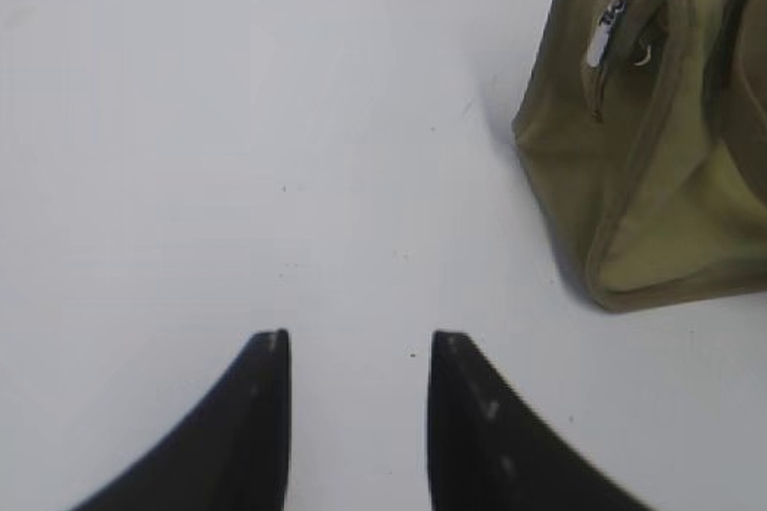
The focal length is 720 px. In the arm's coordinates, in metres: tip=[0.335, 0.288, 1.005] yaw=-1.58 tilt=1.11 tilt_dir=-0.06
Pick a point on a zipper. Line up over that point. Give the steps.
Zipper: pixel (607, 28)
Where the gripper would land: below the picture
Gap right in the picture ≈ 0.135 m
Gap up in the picture ≈ 0.252 m
Picture right, in the arm's axes = (cos(yaw), sin(yaw)) = (cos(-1.58), sin(-1.58)) = (-0.009, -1.000)
Picture up, in the arm's axes = (-sin(yaw), cos(yaw)) = (1.000, -0.009)
Move = gap right * picture right + gap up * picture up = 0.135 * (-0.009, -1.000) + 0.252 * (1.000, -0.009) = (0.251, -0.137) m
Goal = tip + move = (0.335, 0.288) + (0.251, -0.137) = (0.586, 0.151) m
Length of the move = sqrt(0.251^2 + (-0.137)^2) = 0.286 m
Lined up to begin with (within 0.02 m)? 0.286 >= 0.02, so no
